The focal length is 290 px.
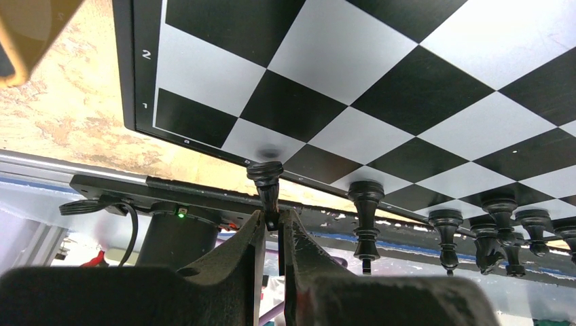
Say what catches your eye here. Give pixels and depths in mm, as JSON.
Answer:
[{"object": "board", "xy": [138, 81], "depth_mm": 107}]

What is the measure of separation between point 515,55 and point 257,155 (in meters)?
0.11

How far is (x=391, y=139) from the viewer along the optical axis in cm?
11.7

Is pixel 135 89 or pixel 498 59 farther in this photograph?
pixel 135 89

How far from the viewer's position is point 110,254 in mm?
603

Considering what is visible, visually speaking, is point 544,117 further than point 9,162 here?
No

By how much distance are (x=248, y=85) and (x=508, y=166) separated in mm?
114

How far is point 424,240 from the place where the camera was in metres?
0.29

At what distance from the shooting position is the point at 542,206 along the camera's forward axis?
15.6cm

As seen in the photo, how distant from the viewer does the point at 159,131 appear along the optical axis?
0.452 ft

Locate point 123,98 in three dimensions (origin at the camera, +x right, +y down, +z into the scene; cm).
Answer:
(-6.9, -2.8, 11.8)

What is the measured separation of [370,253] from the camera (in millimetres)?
141

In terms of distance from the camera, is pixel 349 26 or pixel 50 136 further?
pixel 50 136

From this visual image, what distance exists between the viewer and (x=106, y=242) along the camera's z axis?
56.0cm

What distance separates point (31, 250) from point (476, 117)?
613 mm

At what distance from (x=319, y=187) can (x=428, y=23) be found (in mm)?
111

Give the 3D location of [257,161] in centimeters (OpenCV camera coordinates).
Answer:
(-1.8, -0.2, 15.2)

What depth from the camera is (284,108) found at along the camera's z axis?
109 mm
